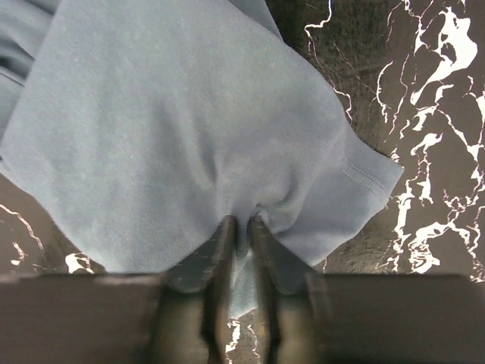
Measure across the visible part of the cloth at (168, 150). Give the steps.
Real size ≈ 17.6 cm
Edge pixels: (66, 235), (291, 49)
Apparent size = √((291 − 66)² + (235 − 49)²) = 292 px
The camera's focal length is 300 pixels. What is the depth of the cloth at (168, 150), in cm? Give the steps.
Distance from the camera = focal length × real size / apparent size = 300 × 17.6 / 292 = 18.1 cm
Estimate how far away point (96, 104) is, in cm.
17.3
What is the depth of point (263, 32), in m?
0.156
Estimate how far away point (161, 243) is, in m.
0.177
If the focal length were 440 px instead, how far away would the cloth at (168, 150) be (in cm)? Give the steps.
Distance from the camera = focal length × real size / apparent size = 440 × 17.6 / 292 = 26.5 cm
